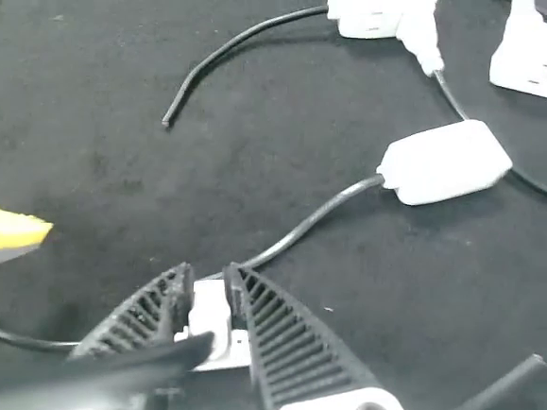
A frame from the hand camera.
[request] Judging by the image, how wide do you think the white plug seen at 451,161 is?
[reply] 3.3 cm
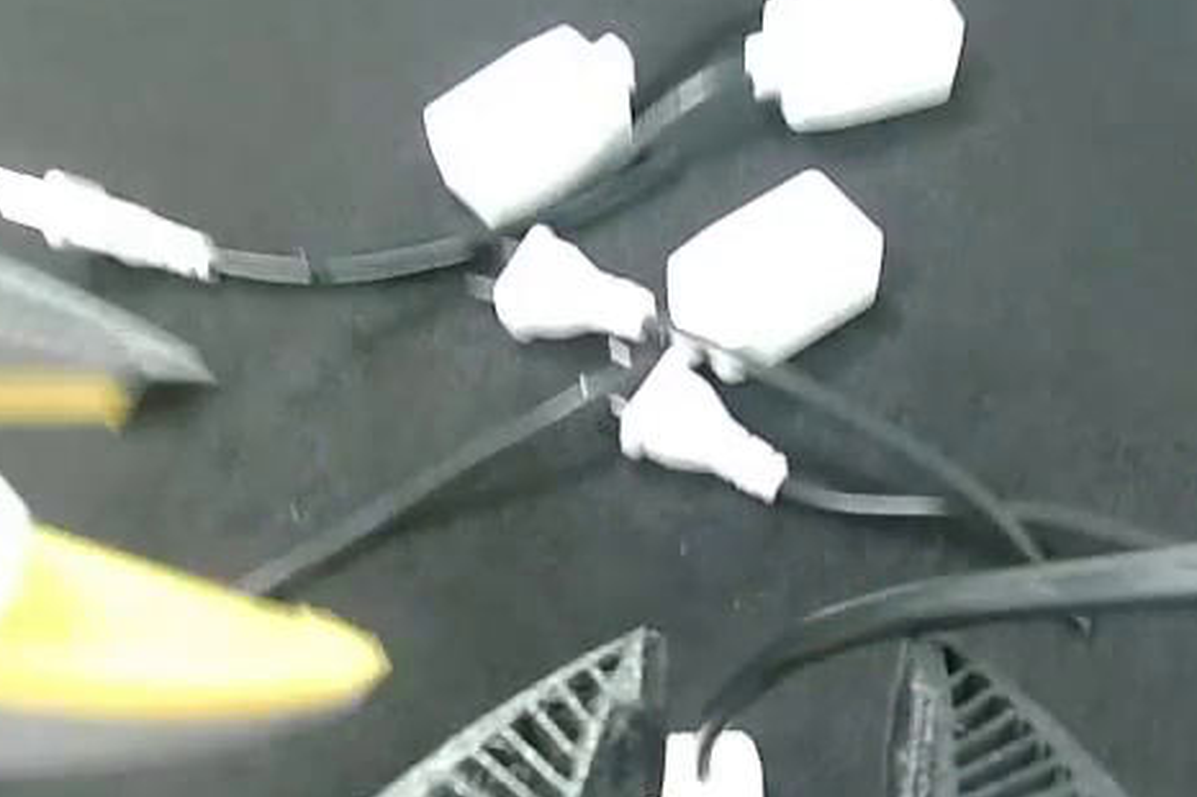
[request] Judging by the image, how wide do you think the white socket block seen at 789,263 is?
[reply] 3.6 cm
